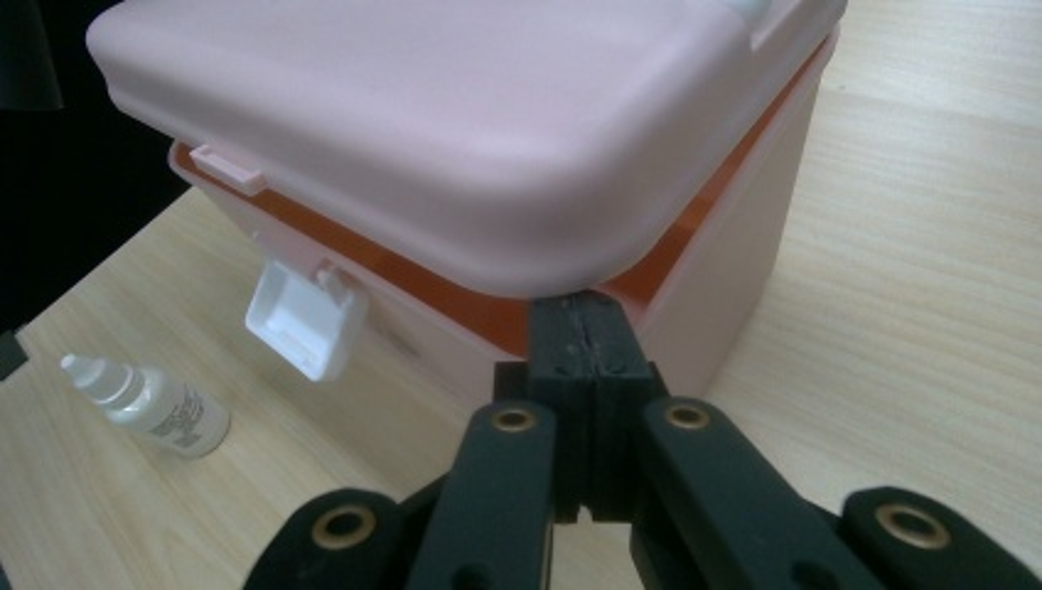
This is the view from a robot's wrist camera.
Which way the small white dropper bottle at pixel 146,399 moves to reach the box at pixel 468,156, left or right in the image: right.
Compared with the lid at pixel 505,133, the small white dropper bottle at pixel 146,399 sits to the left in the photo.
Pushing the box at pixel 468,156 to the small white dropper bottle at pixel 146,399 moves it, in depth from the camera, farther
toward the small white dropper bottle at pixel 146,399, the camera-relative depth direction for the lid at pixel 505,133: farther
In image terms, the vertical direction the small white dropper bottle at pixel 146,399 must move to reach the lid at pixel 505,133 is up.
